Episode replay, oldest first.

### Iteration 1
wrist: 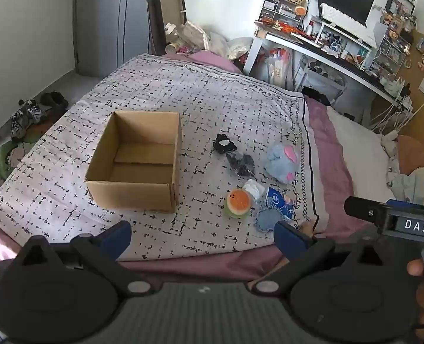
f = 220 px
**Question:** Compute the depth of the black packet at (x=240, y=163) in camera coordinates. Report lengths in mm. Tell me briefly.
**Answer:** Around 474 millimetres.

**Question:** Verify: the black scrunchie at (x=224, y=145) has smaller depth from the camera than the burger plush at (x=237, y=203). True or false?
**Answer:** False


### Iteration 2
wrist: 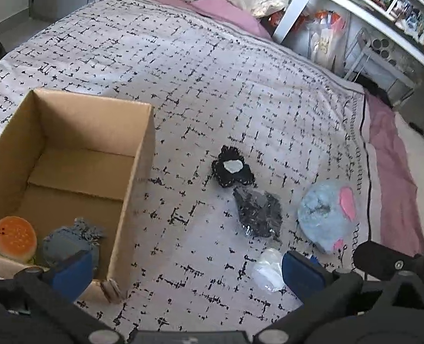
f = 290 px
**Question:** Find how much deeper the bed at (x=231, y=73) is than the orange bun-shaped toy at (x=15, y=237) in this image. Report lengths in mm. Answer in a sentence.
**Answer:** The bed at (x=231, y=73) is 327 millimetres farther back.

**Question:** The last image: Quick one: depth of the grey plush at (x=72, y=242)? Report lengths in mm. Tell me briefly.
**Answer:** About 259 millimetres.

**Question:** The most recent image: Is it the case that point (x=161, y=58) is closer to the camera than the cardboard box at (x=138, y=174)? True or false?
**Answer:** False


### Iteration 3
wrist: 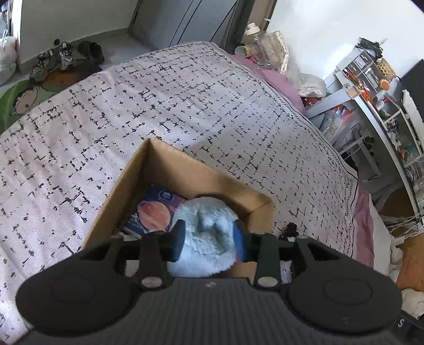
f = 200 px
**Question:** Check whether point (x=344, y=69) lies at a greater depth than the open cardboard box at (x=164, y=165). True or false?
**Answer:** True

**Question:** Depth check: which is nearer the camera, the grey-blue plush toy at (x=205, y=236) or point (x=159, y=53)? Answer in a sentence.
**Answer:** The grey-blue plush toy at (x=205, y=236) is closer to the camera.

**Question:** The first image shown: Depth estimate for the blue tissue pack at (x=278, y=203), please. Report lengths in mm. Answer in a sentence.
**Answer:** The blue tissue pack at (x=278, y=203) sits about 438 millimetres away.

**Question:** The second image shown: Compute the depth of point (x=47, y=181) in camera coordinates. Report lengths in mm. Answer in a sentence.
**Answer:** Point (x=47, y=181) sits about 308 millimetres away.

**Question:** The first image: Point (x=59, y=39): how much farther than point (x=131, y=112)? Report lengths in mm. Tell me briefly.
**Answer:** by 673 millimetres

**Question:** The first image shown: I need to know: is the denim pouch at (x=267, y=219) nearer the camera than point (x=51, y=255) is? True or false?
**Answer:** False

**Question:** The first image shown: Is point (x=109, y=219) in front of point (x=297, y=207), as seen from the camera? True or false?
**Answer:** True

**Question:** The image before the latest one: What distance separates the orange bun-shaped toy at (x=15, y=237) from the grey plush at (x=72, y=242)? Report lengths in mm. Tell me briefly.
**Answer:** Just about 60 millimetres.

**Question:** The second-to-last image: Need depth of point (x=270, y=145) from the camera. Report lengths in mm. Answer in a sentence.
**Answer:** It's roughly 450 millimetres from the lens.

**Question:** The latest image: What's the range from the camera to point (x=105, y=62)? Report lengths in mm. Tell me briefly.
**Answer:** Close to 941 millimetres.

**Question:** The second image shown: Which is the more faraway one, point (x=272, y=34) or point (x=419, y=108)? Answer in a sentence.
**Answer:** It would be point (x=419, y=108).

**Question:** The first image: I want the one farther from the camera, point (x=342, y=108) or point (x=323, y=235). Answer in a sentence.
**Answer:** Point (x=342, y=108) is the more distant one.

